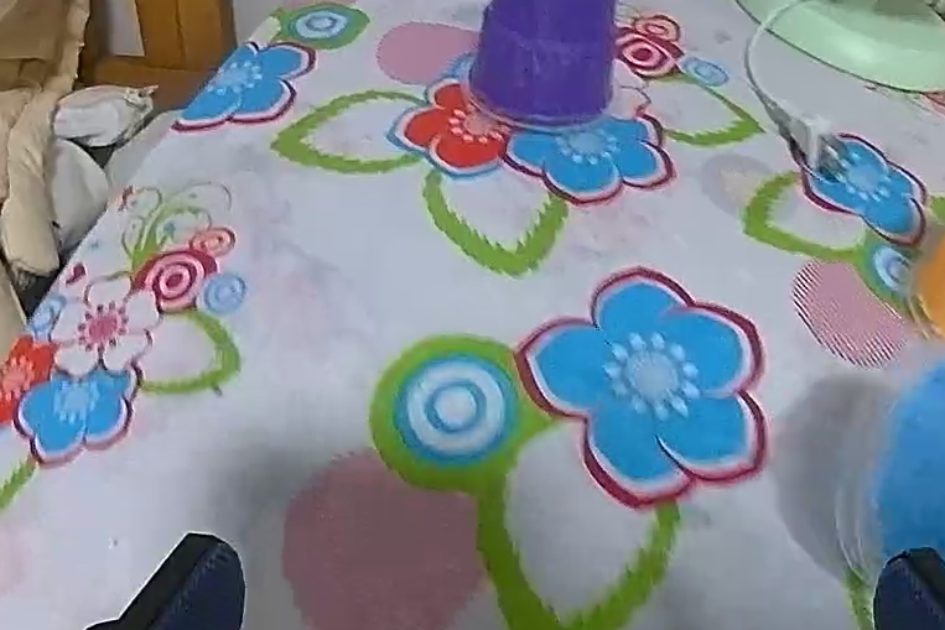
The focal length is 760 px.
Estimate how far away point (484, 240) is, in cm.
28.6
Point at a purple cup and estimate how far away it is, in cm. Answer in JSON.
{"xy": [541, 71], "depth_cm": 31.3}
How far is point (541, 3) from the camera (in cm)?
29.3
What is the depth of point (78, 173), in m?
0.49
